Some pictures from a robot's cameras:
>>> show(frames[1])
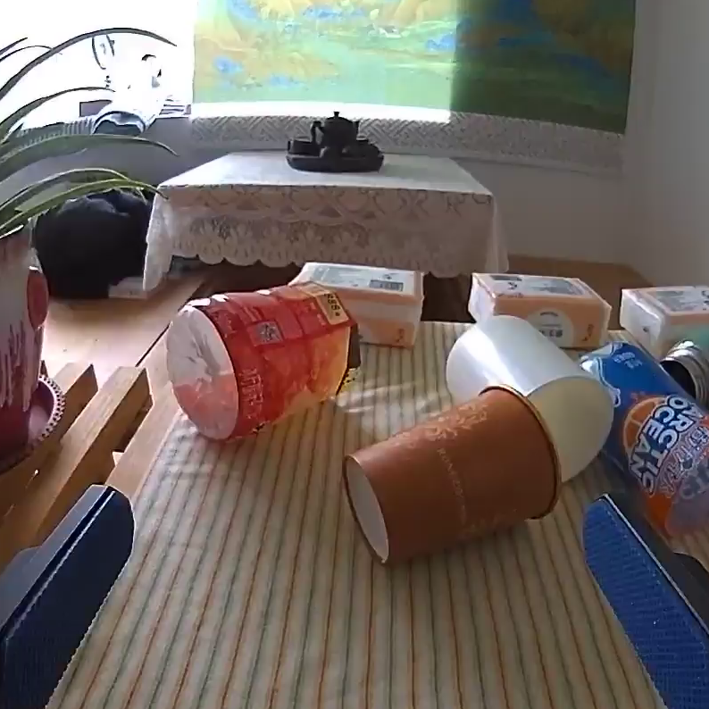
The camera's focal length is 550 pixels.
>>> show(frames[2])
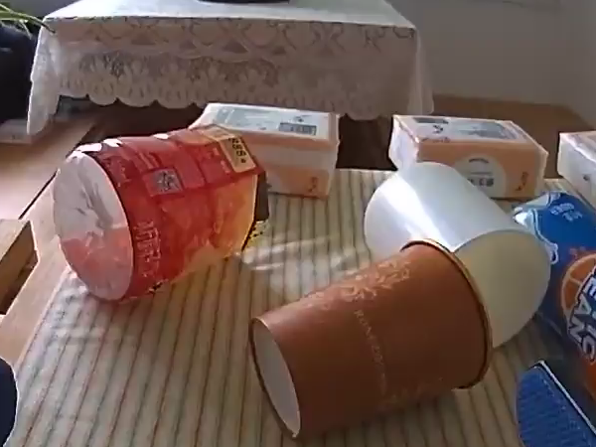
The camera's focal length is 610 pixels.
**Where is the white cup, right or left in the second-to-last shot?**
right

